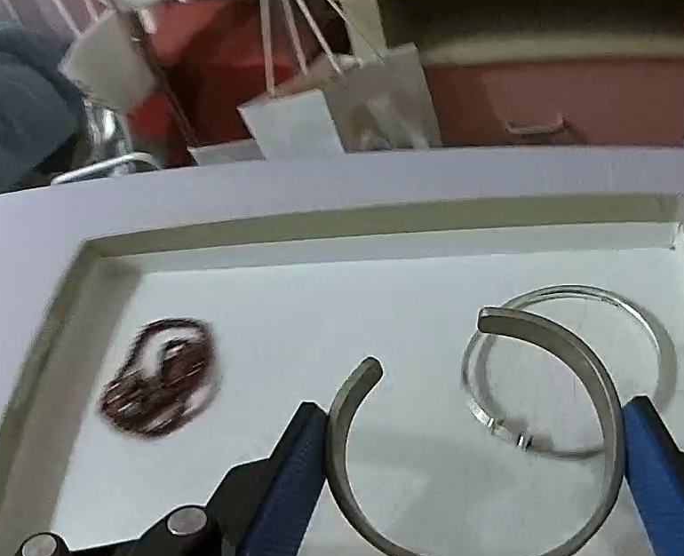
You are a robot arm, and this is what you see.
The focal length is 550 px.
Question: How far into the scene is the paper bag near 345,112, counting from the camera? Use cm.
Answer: 53.8

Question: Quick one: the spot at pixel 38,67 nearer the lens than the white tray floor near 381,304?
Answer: No.

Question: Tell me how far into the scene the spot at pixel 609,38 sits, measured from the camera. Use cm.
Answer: 49.2

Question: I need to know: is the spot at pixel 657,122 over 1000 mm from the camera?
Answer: No.

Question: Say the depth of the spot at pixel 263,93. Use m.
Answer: 0.606

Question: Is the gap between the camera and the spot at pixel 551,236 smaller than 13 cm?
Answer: No.

